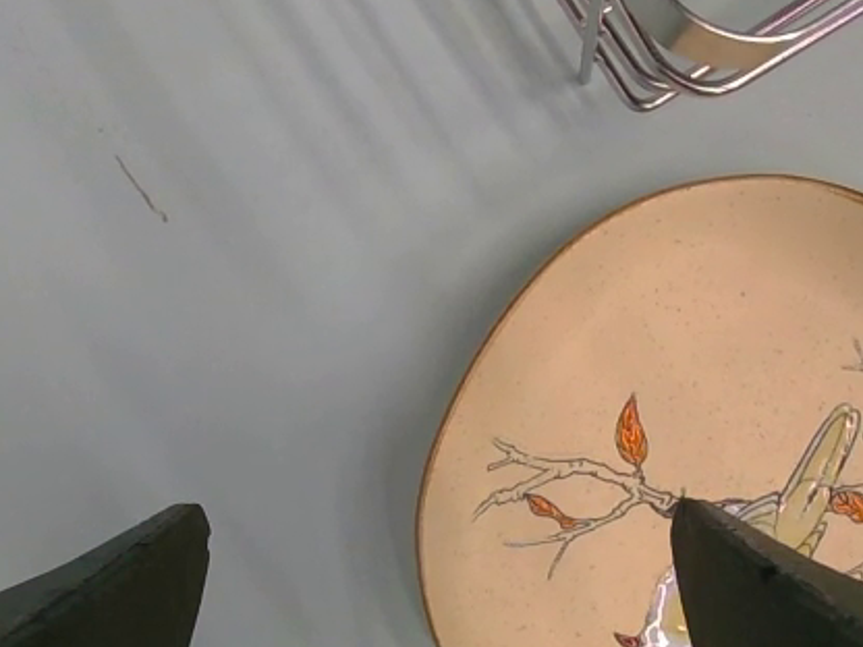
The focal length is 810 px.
**If the hand keeps moving straight where it points, how far until the fingertips are level with the beige plate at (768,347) in centimetres? Format: JSON**
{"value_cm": 9.7}

**In the left-right direction, how far is the beige plate from the fingers in centimetres? Format: JSON Positive means right.**
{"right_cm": 10.2}

